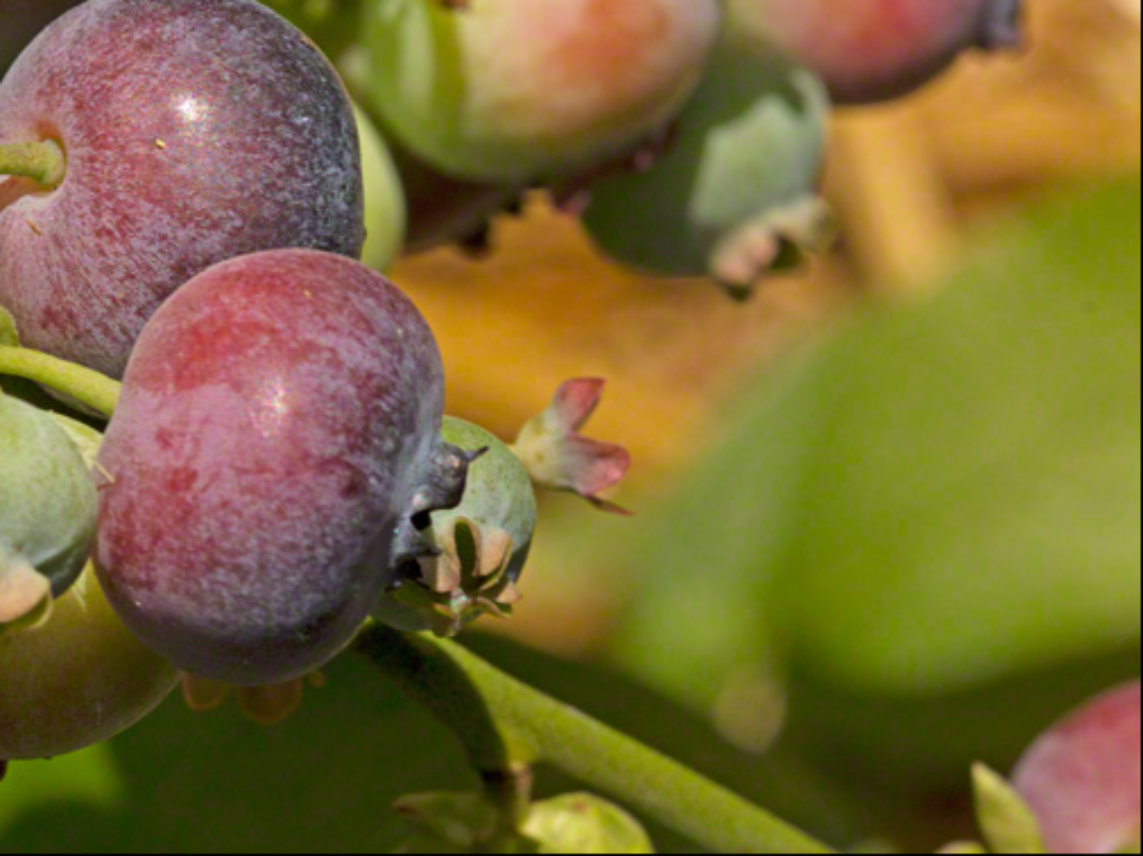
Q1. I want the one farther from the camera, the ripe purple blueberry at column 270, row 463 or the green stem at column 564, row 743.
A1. the green stem

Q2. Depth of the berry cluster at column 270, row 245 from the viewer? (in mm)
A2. ~85mm

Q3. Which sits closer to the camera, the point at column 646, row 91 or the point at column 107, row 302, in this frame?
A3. the point at column 107, row 302

